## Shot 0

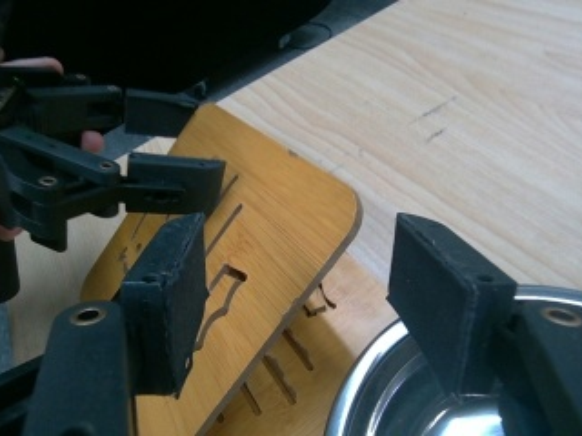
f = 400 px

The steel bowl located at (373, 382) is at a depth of 13.9 cm.
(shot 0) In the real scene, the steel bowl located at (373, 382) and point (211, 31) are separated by 126.8 cm, point to point.
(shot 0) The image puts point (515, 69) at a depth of 29.7 cm.
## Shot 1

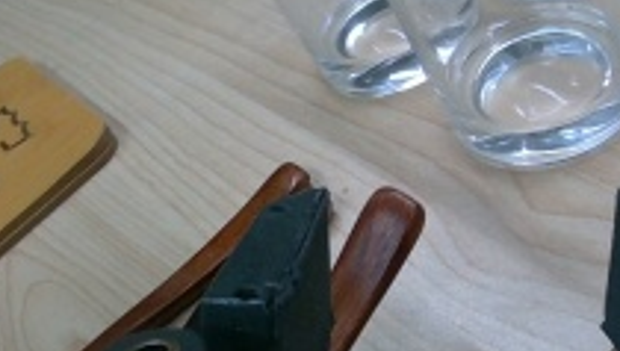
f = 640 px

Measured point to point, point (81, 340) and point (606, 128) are 18.4 cm apart.
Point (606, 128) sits 17.8 cm from the camera.
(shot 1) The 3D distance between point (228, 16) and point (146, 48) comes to 4.8 cm.
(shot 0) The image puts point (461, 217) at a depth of 22.5 cm.
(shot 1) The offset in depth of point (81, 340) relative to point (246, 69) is -6.6 cm.
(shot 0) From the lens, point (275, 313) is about 12.9 cm away.
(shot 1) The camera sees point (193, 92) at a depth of 30.0 cm.
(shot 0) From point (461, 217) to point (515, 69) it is 14.7 cm.
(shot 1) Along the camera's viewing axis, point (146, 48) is 34.8 cm out.
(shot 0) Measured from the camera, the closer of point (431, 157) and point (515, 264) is point (515, 264).
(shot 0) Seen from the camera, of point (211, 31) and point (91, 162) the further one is point (211, 31).
